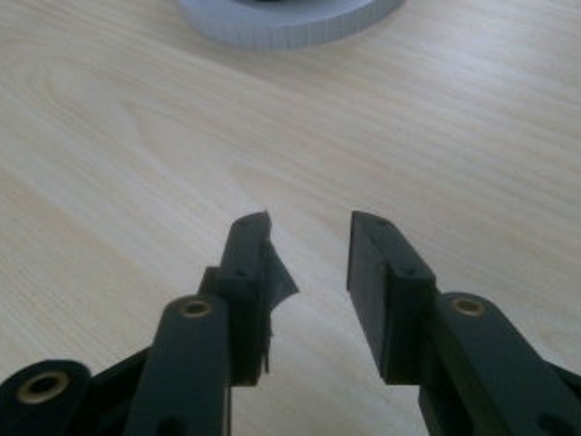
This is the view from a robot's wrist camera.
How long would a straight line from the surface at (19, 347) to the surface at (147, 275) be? 6.0 cm
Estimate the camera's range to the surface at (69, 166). 20.2 cm
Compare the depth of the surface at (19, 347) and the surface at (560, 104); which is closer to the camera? the surface at (19, 347)
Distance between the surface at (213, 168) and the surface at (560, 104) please 16.6 cm
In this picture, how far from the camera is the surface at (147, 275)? 16.9 cm
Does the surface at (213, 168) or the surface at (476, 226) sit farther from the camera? the surface at (213, 168)
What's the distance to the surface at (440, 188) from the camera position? 17.4 cm
